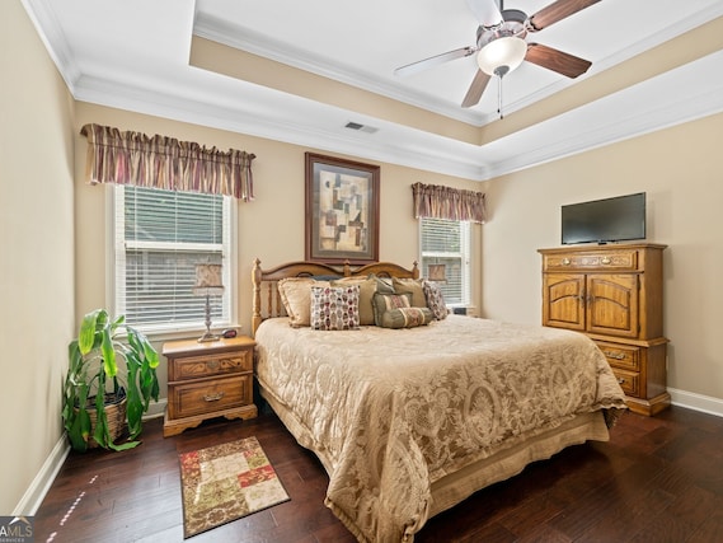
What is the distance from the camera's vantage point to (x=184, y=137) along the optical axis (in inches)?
122

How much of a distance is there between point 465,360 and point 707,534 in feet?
4.30

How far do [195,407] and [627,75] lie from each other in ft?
15.0

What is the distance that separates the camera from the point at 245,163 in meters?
3.27

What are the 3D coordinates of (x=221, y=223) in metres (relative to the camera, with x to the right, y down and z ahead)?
(-1.37, -0.47, 3.31)

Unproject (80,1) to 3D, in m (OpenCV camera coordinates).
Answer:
(-1.63, -1.57, 1.96)

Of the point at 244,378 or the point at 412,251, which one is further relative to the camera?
the point at 412,251

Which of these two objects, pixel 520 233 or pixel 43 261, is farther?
pixel 520 233

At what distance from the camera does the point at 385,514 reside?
1.39 m

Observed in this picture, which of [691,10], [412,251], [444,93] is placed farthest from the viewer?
[412,251]

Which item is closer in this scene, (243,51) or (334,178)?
(243,51)

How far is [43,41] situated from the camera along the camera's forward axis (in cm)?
208

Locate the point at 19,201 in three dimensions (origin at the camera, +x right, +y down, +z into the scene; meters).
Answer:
(-1.72, -0.35, 1.70)

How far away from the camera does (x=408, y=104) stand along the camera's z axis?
3.71m

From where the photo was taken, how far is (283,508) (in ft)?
5.83

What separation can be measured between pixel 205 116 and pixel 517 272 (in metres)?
4.18

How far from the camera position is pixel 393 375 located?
63.6 inches

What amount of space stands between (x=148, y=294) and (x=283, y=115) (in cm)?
211

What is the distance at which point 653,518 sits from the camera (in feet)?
5.59

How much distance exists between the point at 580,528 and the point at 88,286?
142 inches

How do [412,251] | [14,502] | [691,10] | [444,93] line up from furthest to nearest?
1. [412,251]
2. [444,93]
3. [691,10]
4. [14,502]

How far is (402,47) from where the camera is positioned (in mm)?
2898

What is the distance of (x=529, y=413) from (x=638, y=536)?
0.64 metres
